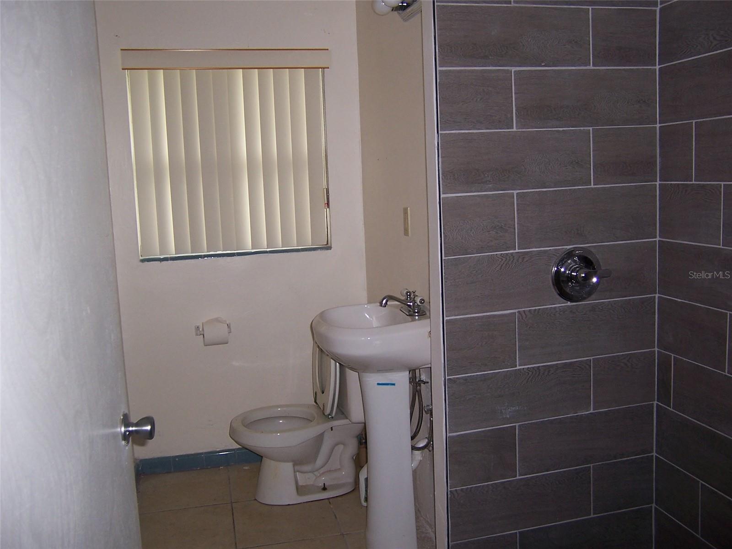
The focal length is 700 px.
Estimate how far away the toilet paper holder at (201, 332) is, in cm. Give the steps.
Opposite edges: (194, 328), (230, 325)
Real size ≈ 17.1 cm
Apparent size = √((230 − 194)² + (328 − 325)²) = 36 px
Distance = focal length × real size ÷ apparent size = 700 × 17.1 ÷ 36 = 332.5 cm
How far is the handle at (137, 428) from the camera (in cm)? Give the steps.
Opposite edges: (120, 428), (155, 428)
Real size ≈ 7.1 cm
Apparent size = 155 − 120 = 35 px
Distance = focal length × real size ÷ apparent size = 700 × 7.1 ÷ 35 = 142.0 cm
